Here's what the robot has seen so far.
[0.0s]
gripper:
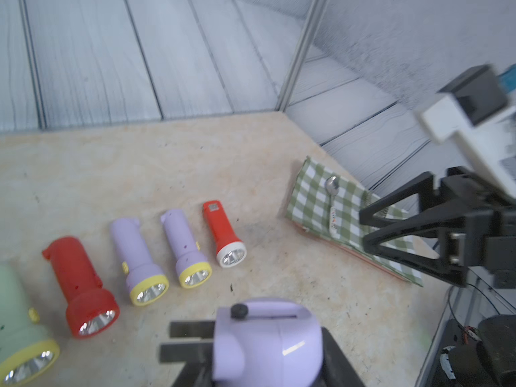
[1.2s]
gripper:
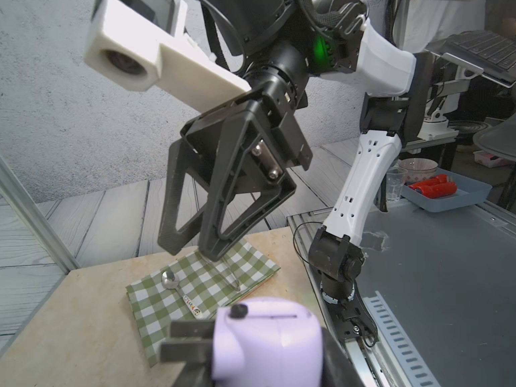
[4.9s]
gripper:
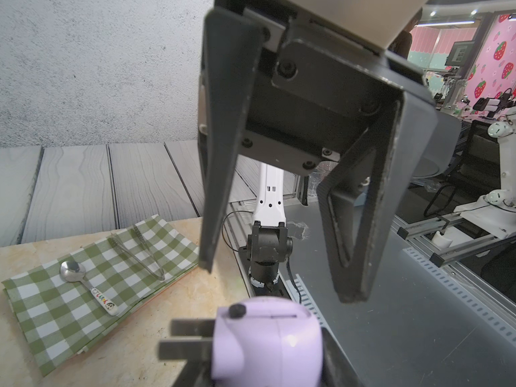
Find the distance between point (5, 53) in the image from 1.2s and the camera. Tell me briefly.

The depth is 20 inches.

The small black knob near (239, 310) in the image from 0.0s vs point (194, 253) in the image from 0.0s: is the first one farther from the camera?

No.

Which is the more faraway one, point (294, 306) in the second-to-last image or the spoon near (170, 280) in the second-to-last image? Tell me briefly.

the spoon near (170, 280) in the second-to-last image

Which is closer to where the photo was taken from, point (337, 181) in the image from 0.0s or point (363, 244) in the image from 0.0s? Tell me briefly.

Point (363, 244) in the image from 0.0s is nearer the lens.

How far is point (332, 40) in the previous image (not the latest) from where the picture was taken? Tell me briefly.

I'd say 9 inches.

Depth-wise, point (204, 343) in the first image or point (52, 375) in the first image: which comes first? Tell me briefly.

Point (204, 343) in the first image, it seems.

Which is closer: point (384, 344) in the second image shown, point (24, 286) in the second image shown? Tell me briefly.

Point (384, 344) in the second image shown is the nearer one.

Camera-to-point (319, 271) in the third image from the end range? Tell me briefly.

It's about 16 inches away.

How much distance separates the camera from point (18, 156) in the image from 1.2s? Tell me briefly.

The depth is 23 inches.

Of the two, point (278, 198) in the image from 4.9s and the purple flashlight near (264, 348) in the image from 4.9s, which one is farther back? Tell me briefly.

point (278, 198) in the image from 4.9s

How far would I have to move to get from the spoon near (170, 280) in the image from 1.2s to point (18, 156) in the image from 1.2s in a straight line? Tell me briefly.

They're about 20 inches apart.

